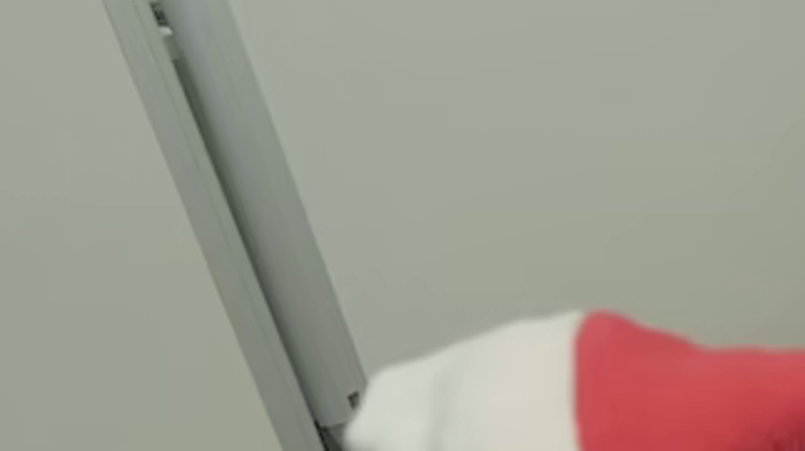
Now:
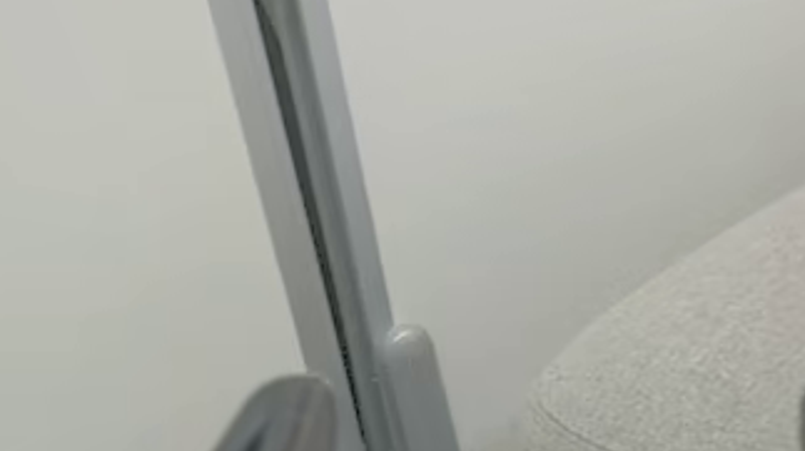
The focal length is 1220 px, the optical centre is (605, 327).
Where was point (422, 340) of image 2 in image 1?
out of view
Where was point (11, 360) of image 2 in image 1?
out of view
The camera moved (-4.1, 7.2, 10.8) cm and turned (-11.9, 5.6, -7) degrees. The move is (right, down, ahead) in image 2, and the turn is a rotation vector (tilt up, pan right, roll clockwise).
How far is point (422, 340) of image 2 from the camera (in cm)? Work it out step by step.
Same point in image 1: out of view, so can't triangulate
Depth by eye ≈ 79.8 cm
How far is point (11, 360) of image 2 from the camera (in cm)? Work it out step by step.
Same point in image 1: out of view, so can't triangulate
Depth by eye ≈ 60.2 cm
